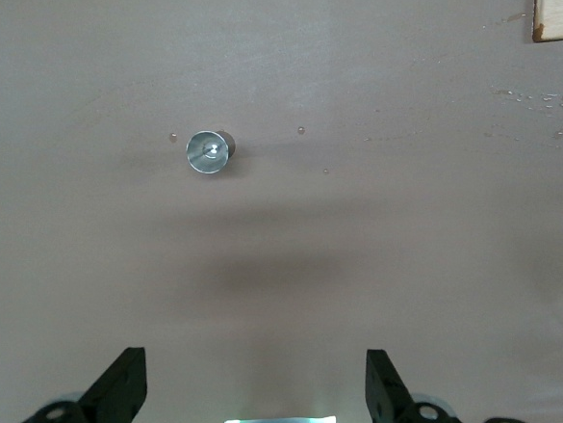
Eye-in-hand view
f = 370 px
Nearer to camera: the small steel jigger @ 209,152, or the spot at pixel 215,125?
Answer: the small steel jigger @ 209,152
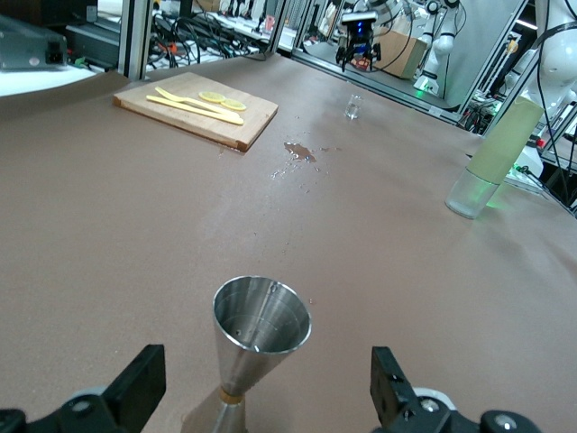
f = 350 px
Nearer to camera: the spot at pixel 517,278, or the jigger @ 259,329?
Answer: the jigger @ 259,329
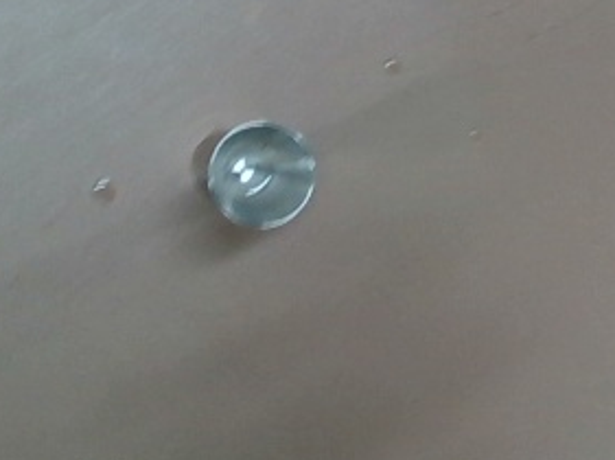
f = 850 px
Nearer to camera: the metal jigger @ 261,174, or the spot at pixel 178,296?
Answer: the metal jigger @ 261,174
